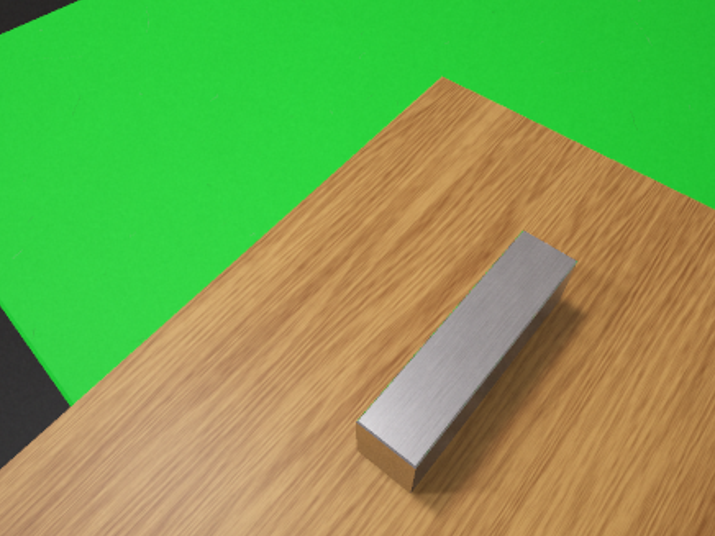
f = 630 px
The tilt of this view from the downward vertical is 35 degrees.
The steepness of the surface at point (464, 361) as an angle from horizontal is 0 degrees.
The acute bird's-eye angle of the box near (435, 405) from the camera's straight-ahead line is 41 degrees.
